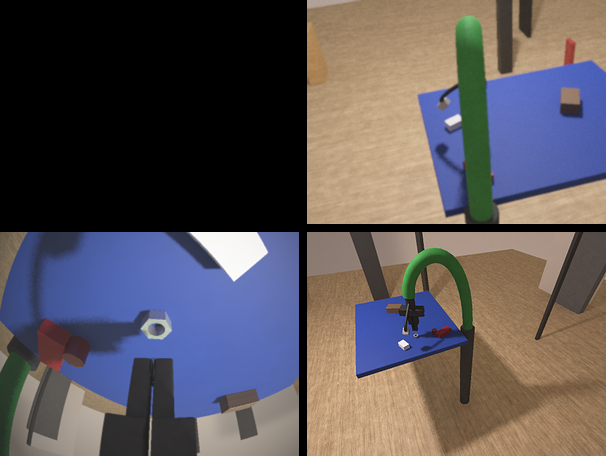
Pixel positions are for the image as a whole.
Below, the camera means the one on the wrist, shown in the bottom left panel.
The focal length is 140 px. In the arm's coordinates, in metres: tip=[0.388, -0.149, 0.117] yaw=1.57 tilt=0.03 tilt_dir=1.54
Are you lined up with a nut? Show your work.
Nut: pixel (153, 329)
Spot straight below the gripper: (155, 324)
Offset right in the picture ≈ -0.002 m
Offset up in the picture ≈ -0.001 m
Picture right, in the arm's axes = (cos(yaw), sin(yaw)) = (cos(1.57), sin(1.57)) = (0.001, 1.000)
Picture up, in the arm's axes = (-sin(yaw), cos(yaw)) = (-1.000, 0.001)
Move = offset right × picture right + offset up × picture up = -0.002 × (0.001, 1.000) + (-0.001) × (-1.000, 0.001) = (0.001, -0.002) m
Target = tip + move = (0.388, -0.149) + (0.001, -0.002) = (0.389, -0.151) m
Length of the move = √(0.001² + (-0.002)²) = 0.002 m
Lined up (within 0.02 m)? 0.002 < 0.02, so yes
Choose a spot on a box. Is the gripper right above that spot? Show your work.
Box: pixel (239, 401)
Spot straight below the gripper: (155, 324)
Offset right in the picture ≈ 0.204 m
Offset up in the picture ≈ -0.255 m
Picture right, in the arm's axes = (cos(yaw), sin(yaw)) = (cos(1.57), sin(1.57)) = (0.001, 1.000)
Picture up, in the arm's axes = (-sin(yaw), cos(yaw)) = (-1.000, 0.001)
Move = offset right × picture right + offset up × picture up = 0.204 × (0.001, 1.000) + (-0.255) × (-1.000, 0.001) = (0.255, 0.204) m
Target = tip + move = (0.388, -0.149) + (0.255, 0.204) = (0.643, 0.055) m
Length of the move = √(0.255² + 0.204²) = 0.327 m
Lined up (within 0.02 m)? 0.327 ≥ 0.02, so no
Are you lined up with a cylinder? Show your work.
Cylinder: pixel (76, 351)
Spot straight below the gripper: (155, 324)
Offset right in the picture ≈ -0.096 m
Offset up in the picture ≈ -0.019 m
Picture right, in the arm's axes = (cos(yaw), sin(yaw)) = (cos(1.57), sin(1.57)) = (0.001, 1.000)
Picture up, in the arm's axes = (-sin(yaw), cos(yaw)) = (-1.000, 0.001)
Move = offset right × picture right + offset up × picture up = -0.096 × (0.001, 1.000) + (-0.019) × (-1.000, 0.001) = (0.019, -0.096) m
Target = tip + move = (0.388, -0.149) + (0.019, -0.096) = (0.407, -0.245) m
Length of the move = √(0.019² + (-0.096)²) = 0.098 m
Lined up (within 0.02 m)? 0.098 ≥ 0.02, so no
